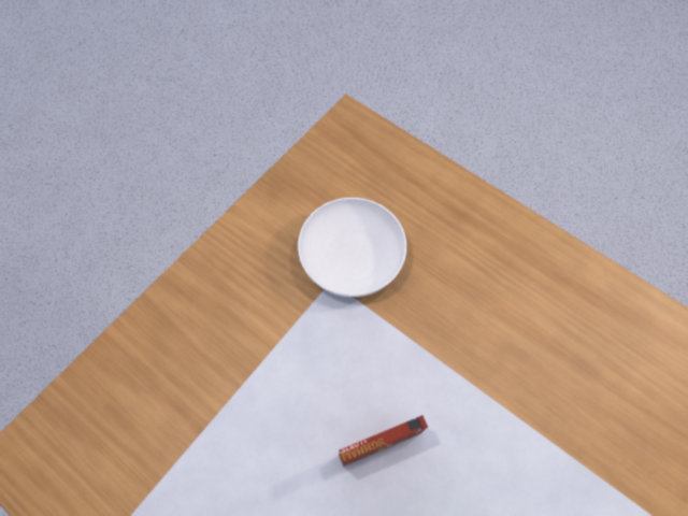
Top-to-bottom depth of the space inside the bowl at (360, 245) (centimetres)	3.0 centimetres
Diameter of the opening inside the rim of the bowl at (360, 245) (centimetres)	12.3 centimetres
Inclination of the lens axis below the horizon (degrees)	65°
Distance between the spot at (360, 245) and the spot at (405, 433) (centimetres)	23.7 centimetres
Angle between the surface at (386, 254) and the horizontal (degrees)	26°
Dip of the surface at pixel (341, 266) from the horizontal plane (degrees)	0°
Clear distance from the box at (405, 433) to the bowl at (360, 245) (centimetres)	14.4 centimetres
